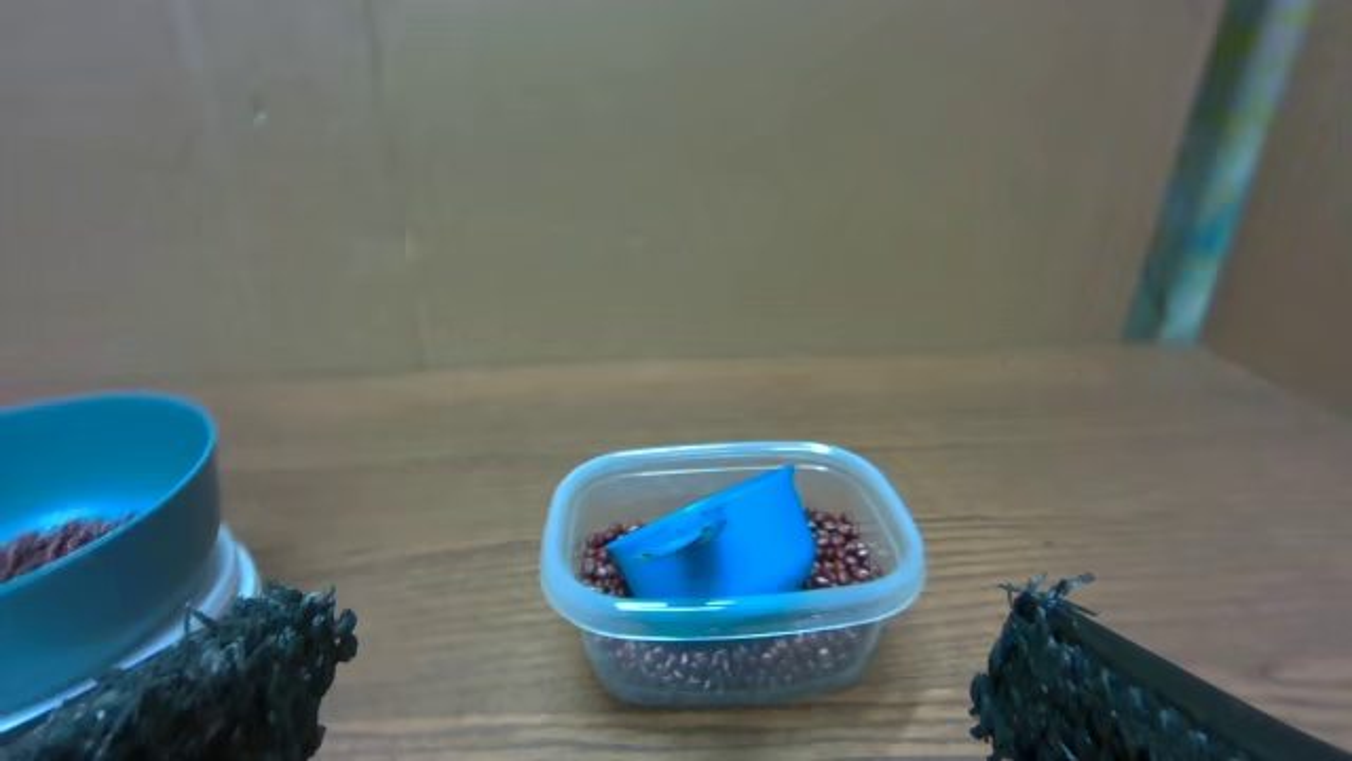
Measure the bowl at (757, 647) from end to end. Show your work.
Physical size ≈ 15.1 cm
Endpoints: (541, 583), (923, 565)
Size in the image = √((923 − 541)² + (583 − 565)²) = 382 px
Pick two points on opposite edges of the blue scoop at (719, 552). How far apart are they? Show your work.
Physical size ≈ 7.7 cm
Endpoints: (631, 585), (805, 521)
Size in the image = √((805 − 631)² + (585 − 521)²) = 185 px
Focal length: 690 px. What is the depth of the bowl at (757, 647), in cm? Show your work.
Distance from the camera = focal length × physical size / size in the image = 690 × 15.1 / 382 = 27.3 cm
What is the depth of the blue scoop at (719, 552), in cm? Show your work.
Distance from the camera = focal length × physical size / size in the image = 690 × 7.7 / 185 = 28.7 cm
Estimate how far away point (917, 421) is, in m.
0.52
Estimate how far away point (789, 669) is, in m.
0.28
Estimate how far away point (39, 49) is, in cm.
50.3
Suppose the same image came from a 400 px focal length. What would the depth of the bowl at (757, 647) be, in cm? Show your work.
Distance from the camera = focal length × physical size / size in the image = 400 × 15.1 / 382 = 15.8 cm
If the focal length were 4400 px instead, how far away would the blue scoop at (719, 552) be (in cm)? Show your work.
Distance from the camera = focal length × physical size / size in the image = 4400 × 7.7 / 185 = 183.1 cm
